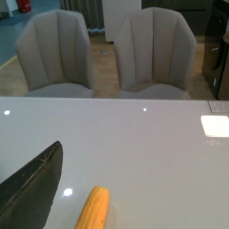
How far forward along the gripper's axis does the corn at x=93, y=208 sit relative to the gripper's fingertips?
(A) 47.6 cm
(B) 27.5 cm
(C) 15.8 cm
(C)
Is the corn at x=93, y=208 right of the gripper or left of it?
(A) left
(B) right
(A)
On the wrist camera, does the arm need to shift up or down to be pointed dead at the corn at x=93, y=208?
(A) down
(B) up
(A)
